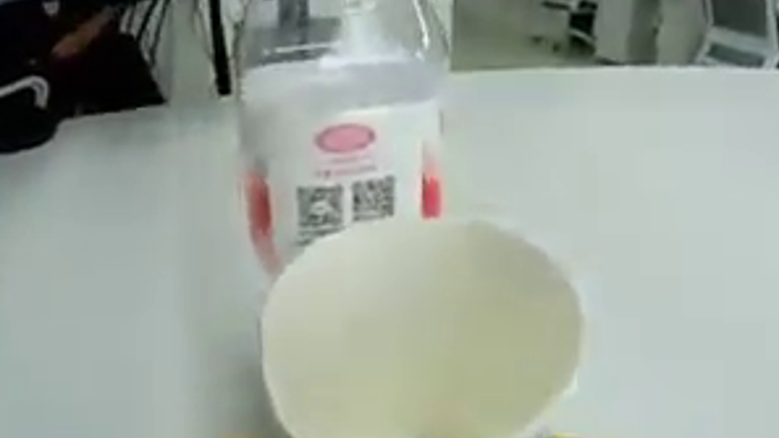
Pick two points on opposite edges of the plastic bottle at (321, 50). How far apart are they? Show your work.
Real size: about 5.4 cm
Edge pixels: (236, 54), (443, 45)
Apparent size = sqrt((443 - 236)^2 + (54 - 45)^2) = 207 px
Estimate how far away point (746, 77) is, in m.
0.703
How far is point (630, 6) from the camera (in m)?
3.677
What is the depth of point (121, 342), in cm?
20.2
